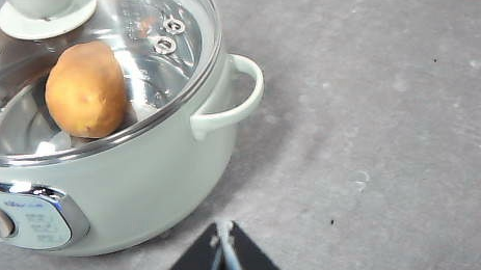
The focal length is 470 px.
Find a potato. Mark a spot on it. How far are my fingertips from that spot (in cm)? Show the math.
Where the fingertips would meet: at (222, 234), depth: about 13.4 cm
Potato: at (84, 93), depth: about 37.3 cm
Forward = object depth - fingertip depth = 37.3 - 13.4 = 23.9 cm
Right of the fingertips: about -11.0 cm
Down from the fingertips: about -6.6 cm
Total distance = sqrt(forward^2 + right^2 + down^2) = sqrt(23.9^2 + (-11.0)^2 + (-6.6)^2) = 27.1 cm
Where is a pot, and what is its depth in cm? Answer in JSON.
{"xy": [35, 187], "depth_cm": 29.5}
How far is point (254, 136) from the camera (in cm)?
46.0
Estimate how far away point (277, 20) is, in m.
0.580
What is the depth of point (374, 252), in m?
0.369
